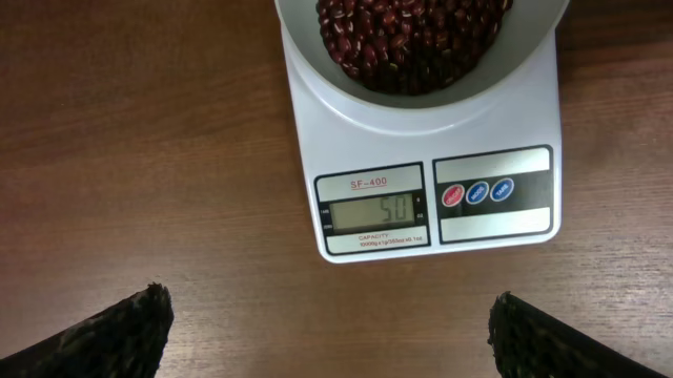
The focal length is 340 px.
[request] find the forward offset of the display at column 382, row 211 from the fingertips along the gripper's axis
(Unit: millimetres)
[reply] 119 mm from the fingertips.
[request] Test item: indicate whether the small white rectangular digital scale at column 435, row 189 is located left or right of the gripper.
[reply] The small white rectangular digital scale at column 435, row 189? right.
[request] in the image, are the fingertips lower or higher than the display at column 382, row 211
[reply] The fingertips are lower in the image.
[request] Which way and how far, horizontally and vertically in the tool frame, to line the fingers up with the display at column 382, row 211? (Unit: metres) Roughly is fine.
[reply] It's 0.03 m right and 0.04 m down.
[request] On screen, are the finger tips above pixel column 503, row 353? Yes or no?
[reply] Yes.
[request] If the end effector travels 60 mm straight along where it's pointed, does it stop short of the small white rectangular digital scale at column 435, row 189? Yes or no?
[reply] Yes.
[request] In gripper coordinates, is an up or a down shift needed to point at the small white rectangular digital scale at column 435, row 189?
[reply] It's down in the gripper's frame.
